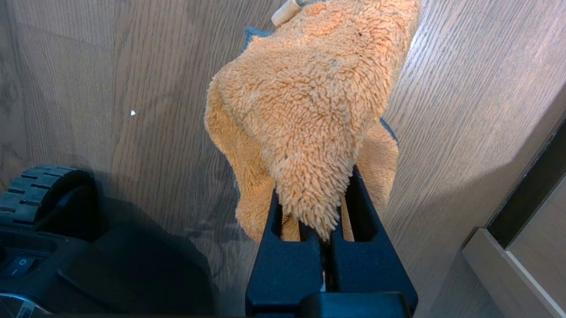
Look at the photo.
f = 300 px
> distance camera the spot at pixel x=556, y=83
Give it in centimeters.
36.9
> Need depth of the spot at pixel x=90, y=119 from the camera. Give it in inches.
18.0
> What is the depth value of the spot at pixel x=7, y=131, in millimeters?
483
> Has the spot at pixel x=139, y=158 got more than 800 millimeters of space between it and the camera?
no
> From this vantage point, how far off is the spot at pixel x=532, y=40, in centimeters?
34.9
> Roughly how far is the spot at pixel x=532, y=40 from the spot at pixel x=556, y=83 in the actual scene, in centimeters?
6.8
